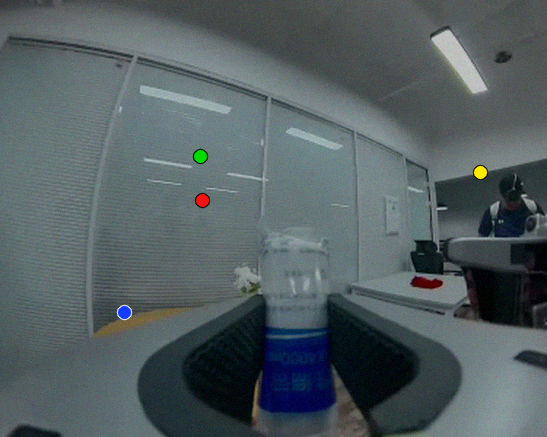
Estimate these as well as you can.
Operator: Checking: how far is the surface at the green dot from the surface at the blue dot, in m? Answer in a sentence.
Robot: It comes to 1.11 m.
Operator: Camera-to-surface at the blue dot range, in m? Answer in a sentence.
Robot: The surface at the blue dot sits about 1.18 m away.
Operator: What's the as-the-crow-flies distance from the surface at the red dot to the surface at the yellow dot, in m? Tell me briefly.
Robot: About 4.01 m.
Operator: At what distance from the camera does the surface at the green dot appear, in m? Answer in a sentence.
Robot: It's 1.44 m away.
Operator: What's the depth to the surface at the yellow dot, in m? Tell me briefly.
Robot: Depth: 2.63 m.
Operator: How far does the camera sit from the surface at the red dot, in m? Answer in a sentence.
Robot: It's roughly 1.44 m from the lens.
